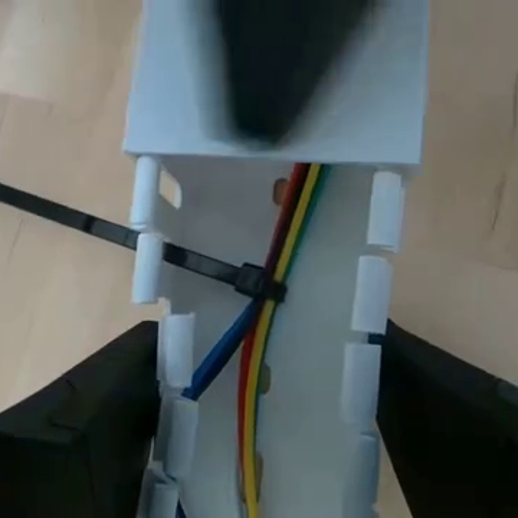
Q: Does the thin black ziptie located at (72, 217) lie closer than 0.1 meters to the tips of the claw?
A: Yep
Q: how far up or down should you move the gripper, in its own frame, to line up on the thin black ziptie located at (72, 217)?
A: Up: 0.020 meters
